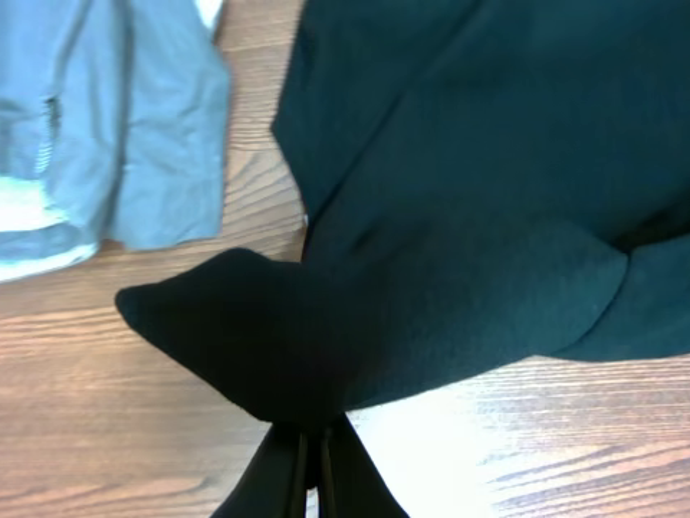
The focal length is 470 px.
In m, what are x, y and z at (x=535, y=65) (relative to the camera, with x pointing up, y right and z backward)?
(0.153, 0.150, -0.378)

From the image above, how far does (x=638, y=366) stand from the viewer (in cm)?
41.2

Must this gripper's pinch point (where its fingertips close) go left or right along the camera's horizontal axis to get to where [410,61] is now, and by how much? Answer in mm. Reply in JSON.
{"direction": "right", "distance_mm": 59}

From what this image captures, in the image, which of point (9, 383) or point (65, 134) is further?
point (9, 383)

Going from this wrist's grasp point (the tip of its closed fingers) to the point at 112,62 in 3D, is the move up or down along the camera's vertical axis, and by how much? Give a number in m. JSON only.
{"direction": "up", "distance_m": 0.159}

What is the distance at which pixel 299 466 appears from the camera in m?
0.070

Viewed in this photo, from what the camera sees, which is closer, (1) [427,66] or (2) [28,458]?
(1) [427,66]

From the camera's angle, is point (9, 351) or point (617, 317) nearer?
point (617, 317)

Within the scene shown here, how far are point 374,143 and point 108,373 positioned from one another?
30.9cm

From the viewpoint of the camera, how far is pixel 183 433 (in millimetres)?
411

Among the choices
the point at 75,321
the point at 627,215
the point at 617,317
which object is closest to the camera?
the point at 617,317

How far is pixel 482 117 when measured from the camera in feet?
1.242

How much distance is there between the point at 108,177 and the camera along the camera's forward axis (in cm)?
29.6

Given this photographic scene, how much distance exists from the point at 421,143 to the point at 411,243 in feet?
0.279

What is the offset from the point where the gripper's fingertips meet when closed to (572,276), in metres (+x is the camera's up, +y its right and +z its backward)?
(0.022, 0.160, -0.228)

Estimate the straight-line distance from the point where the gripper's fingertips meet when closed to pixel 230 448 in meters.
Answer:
0.358

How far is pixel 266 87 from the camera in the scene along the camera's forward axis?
39.8cm

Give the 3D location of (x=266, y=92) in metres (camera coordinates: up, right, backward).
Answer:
(0.143, -0.068, -0.399)

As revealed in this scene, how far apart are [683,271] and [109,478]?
1.618 ft

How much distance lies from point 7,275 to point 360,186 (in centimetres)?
27.3

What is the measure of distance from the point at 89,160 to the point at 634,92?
15.90 inches

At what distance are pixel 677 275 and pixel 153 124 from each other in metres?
0.377

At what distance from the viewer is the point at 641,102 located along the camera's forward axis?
376 millimetres

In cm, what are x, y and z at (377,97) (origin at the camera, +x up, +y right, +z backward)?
(13.1, 2.6, -38.2)

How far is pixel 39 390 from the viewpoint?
40.7cm

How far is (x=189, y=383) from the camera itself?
409mm

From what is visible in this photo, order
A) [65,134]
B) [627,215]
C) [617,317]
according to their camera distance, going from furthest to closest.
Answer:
[627,215]
[617,317]
[65,134]
